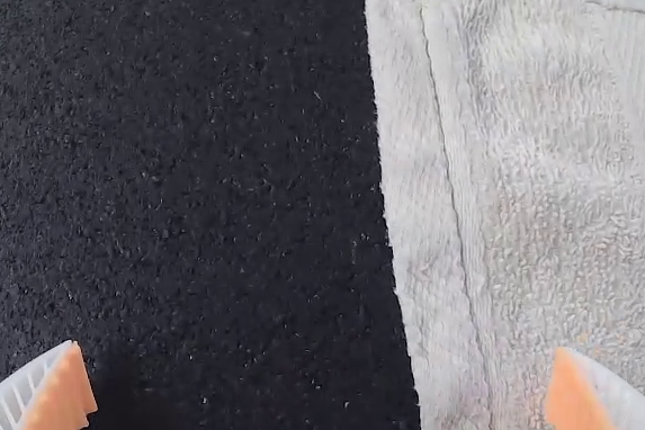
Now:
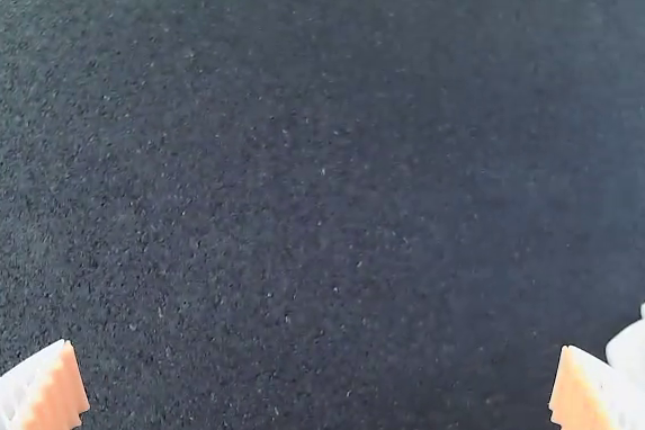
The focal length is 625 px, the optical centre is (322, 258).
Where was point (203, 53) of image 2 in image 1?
out of view
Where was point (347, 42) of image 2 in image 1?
[144, 133]
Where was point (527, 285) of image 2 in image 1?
out of view
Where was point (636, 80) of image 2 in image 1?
out of view
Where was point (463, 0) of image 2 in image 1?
out of view
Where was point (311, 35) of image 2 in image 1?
[75, 135]
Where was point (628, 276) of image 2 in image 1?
out of view
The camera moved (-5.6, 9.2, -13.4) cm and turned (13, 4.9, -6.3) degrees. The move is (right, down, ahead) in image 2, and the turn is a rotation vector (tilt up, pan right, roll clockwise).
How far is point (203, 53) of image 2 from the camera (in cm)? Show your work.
Match in image 1: out of view, so can't triangulate
Depth ≈ 24.0 cm
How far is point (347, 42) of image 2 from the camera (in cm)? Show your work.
Match in image 1: (144, 133)
Lens distortion: too large to triangulate
Depth ≈ 25.6 cm
